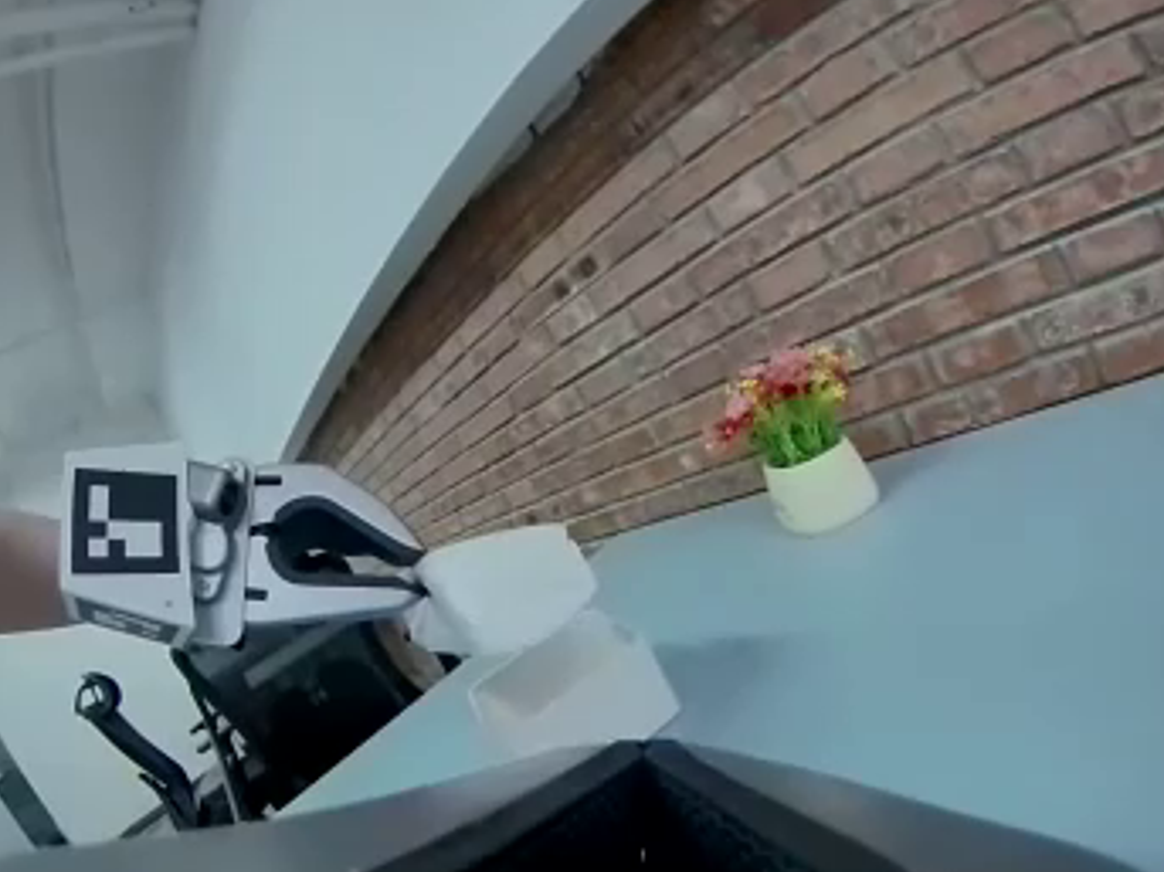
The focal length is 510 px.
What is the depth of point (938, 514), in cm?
42.3
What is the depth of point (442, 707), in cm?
57.1
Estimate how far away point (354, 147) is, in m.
0.765
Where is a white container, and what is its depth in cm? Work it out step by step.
Pixel: (582, 687)
Edges: (503, 747), (651, 651)
Span in the image = sqrt((651 - 503)**2 + (747 - 651)**2) = 176 px
Real span ~ 11.5 cm
Depth = focal length * real span / span in the image = 510 * 11.5 / 176 = 33.3 cm
